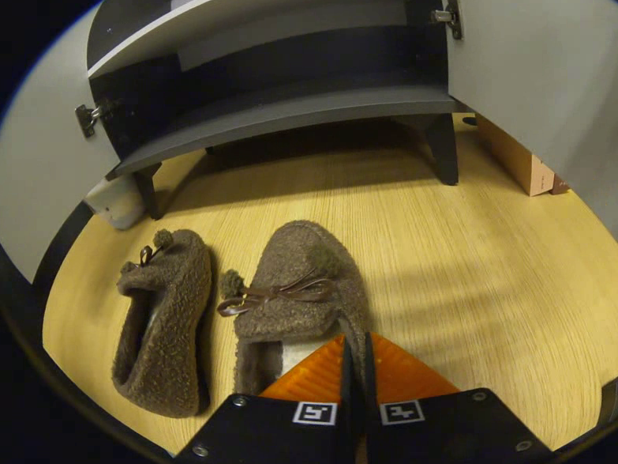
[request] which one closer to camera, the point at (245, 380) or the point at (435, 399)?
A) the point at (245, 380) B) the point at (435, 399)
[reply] B
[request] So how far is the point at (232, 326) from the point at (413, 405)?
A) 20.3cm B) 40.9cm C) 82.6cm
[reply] A
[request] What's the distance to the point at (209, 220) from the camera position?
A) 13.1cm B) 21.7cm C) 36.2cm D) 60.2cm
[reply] C
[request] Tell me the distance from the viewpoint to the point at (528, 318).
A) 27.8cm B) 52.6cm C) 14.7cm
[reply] C
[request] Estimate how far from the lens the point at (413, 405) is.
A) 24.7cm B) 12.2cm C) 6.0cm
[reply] C
